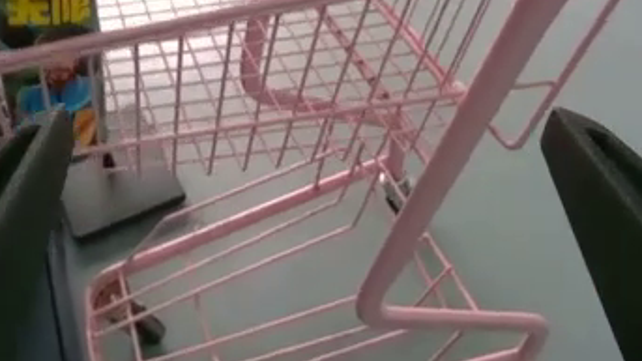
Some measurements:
Prompt: distance from camera to point column 598, row 333 (centimetres)? Answer in a sentence.
Response: From the lens, point column 598, row 333 is about 111.2 cm away.

Prompt: Compute the depth of point column 186, row 208 in camera coordinates. Report lengths in centimetres. Answer in a sentence.
Response: By my estimate, point column 186, row 208 is 119.7 cm from the camera.

Prompt: What is the true 3D distance from point column 186, row 208 to point column 304, row 277 (centimetres)? Answer in a sentence.
Response: The vector from point column 186, row 208 to point column 304, row 277 has a length of 27.5 cm.

Prompt: What distance is point column 145, row 245 from the camera at (centimetres)? Answer in a sentence.
Response: From the viewpoint of this photo, point column 145, row 245 is 111.8 cm away.

